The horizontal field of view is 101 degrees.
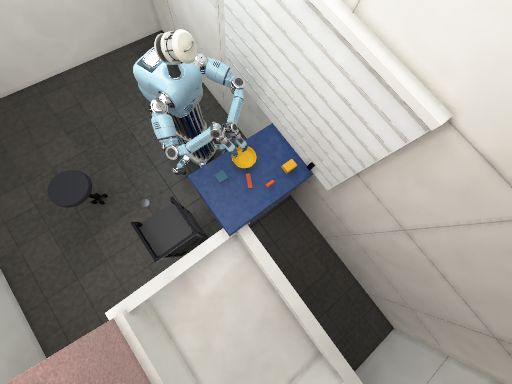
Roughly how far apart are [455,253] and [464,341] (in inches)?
34.63

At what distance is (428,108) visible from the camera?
762mm

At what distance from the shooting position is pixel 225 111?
2.725 metres

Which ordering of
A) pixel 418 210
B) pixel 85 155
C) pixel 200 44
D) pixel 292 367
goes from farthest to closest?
pixel 85 155
pixel 200 44
pixel 292 367
pixel 418 210

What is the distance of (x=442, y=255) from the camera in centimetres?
117.6

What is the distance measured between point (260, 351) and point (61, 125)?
322.7 cm

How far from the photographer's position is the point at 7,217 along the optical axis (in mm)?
2156

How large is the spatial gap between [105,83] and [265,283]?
9.969 feet

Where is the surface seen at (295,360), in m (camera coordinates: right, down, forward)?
(0.359, 1.533, 1.926)

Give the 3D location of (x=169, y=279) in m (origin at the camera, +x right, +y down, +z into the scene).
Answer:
(-0.675, 0.683, 1.653)

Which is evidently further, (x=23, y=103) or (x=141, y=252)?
(x=23, y=103)

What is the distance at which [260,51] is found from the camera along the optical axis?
1.372 metres

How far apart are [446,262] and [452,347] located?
993 millimetres

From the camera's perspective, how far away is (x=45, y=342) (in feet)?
6.360

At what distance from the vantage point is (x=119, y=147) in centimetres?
245.9

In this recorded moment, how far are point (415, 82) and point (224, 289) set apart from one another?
79.29 inches

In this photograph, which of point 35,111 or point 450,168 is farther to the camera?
point 35,111

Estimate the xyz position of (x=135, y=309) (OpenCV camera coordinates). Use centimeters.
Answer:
(-95.3, 92.9, 167.5)

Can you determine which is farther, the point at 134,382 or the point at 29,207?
the point at 29,207

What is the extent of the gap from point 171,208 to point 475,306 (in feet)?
6.673

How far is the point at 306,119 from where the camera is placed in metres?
1.387

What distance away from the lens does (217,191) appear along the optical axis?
1.591 m

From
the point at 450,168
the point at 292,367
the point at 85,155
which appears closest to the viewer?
the point at 450,168
